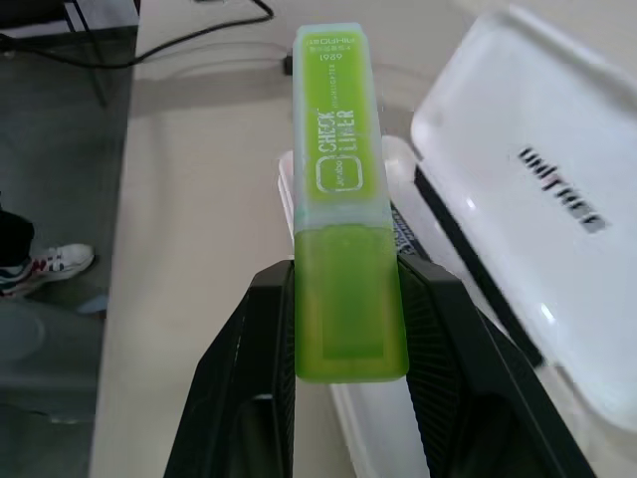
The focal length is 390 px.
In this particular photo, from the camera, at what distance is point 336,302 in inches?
3.38

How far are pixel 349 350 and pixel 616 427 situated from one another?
0.470 ft

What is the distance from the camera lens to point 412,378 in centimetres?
8.1

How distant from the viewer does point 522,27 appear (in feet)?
0.63

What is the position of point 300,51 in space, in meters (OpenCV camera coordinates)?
(-0.004, -0.059, 0.123)

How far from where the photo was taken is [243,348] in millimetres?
64

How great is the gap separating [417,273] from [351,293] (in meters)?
0.01

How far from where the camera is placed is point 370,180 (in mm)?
99

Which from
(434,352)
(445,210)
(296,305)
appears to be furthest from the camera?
(445,210)

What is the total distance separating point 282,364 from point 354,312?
0.03 m

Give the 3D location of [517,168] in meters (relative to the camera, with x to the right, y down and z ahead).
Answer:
(0.101, -0.035, 0.194)

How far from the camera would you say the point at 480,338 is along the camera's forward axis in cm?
6.3

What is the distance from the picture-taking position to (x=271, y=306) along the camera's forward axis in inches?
2.82

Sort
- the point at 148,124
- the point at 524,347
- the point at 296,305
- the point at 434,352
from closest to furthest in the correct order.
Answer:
the point at 434,352, the point at 296,305, the point at 524,347, the point at 148,124

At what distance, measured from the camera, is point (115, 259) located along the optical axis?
230 millimetres

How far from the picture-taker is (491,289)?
0.655 ft

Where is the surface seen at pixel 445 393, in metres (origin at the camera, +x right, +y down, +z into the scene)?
(0.022, 0.025, 0.063)

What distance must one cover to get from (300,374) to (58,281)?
120.4 centimetres

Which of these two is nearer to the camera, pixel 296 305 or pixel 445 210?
pixel 296 305

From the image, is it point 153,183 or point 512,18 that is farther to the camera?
point 153,183

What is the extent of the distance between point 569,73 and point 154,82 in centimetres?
33.3

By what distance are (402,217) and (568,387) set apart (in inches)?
4.73
